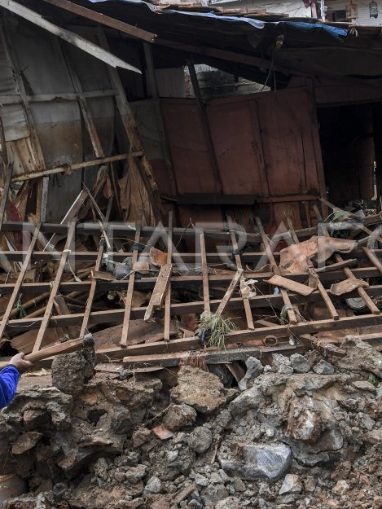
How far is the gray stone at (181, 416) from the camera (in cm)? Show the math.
Edge pixels: (161, 418), (196, 418)
True span ≈ 23.9 cm
Span in the image = 196 − 161 = 35 px
Focal length ≈ 600 px
Distance from the camera = focal length × true span ÷ span in the image = 600 × 23.9 ÷ 35 = 409.7 cm
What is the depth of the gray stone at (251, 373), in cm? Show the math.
Edge pixels: (253, 356), (243, 390)
True span ≈ 26.5 cm
Span in the image = √((253 − 243)² + (390 − 356)²) = 35 px
Distance from the camera = focal length × true span ÷ span in the image = 600 × 26.5 ÷ 35 = 454.3 cm
